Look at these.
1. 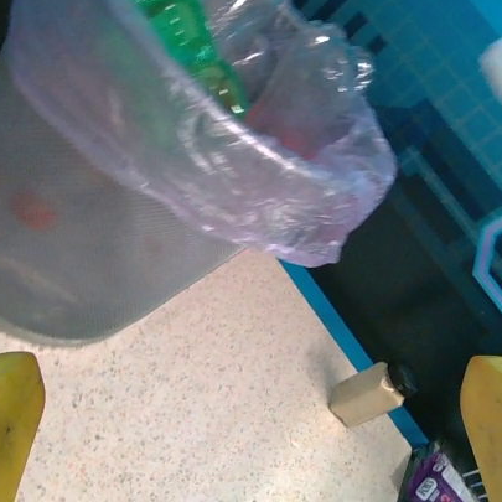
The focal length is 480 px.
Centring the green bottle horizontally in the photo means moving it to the right.
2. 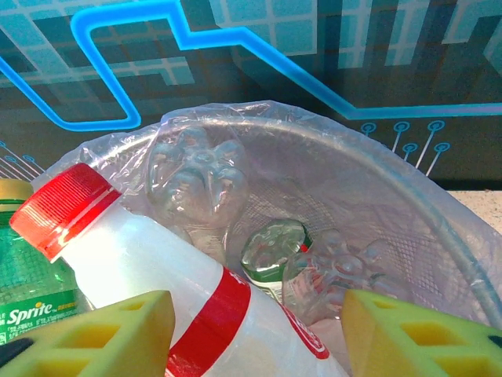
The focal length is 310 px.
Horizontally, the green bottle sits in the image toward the left.
